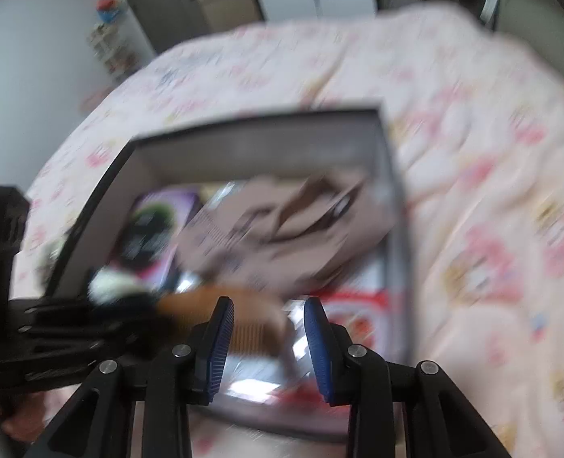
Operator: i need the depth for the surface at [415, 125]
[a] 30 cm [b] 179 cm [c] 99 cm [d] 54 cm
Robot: a
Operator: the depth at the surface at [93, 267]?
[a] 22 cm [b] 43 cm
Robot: a
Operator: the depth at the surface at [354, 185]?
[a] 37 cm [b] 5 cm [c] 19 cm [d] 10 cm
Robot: c
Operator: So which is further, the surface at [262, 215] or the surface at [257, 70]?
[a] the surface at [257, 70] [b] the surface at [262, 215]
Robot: a
